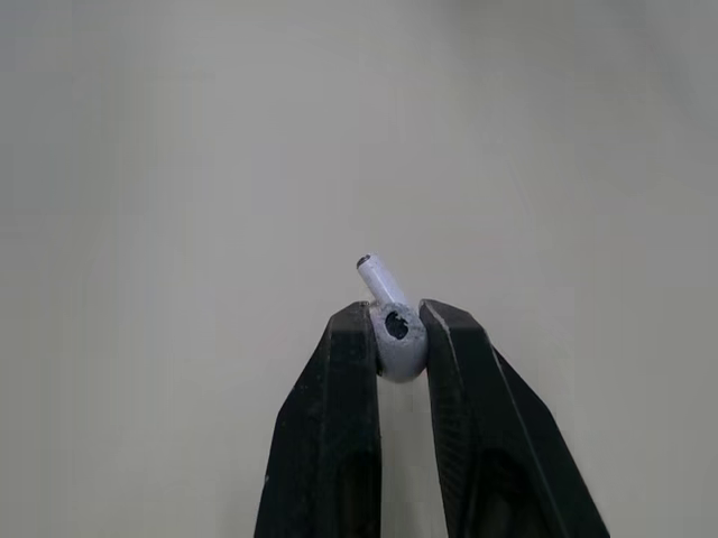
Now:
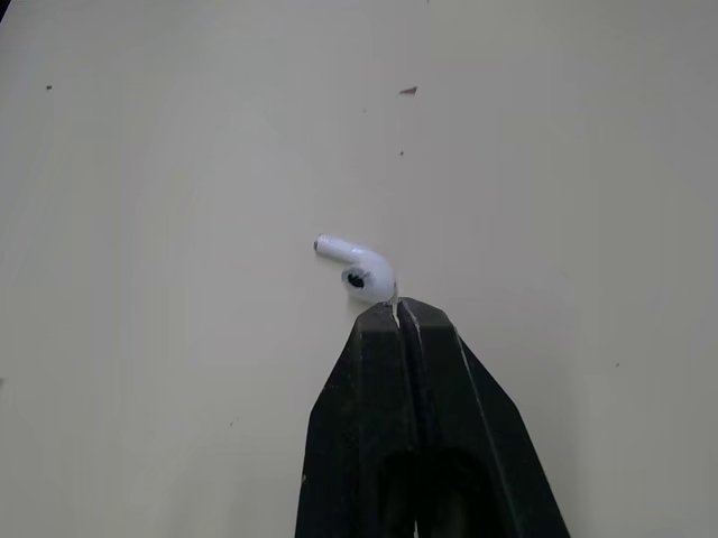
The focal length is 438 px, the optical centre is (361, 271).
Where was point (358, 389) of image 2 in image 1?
on the gripper
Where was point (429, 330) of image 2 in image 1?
on the gripper
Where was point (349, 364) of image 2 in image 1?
on the gripper
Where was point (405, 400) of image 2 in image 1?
on the gripper
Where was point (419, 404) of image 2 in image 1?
on the gripper
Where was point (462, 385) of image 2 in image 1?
on the gripper
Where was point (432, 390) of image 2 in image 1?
on the gripper
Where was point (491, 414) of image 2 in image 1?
on the gripper
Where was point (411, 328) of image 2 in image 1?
on the gripper
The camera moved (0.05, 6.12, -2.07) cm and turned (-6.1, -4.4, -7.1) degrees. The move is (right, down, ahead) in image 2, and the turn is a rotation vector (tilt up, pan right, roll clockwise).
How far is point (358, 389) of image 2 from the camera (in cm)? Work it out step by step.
In image 1: it moves with the camera, so can't triangulate
Estimated depth ≈ 6.5 cm
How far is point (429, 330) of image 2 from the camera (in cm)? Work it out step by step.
In image 1: it moves with the camera, so can't triangulate
Estimated depth ≈ 7.3 cm
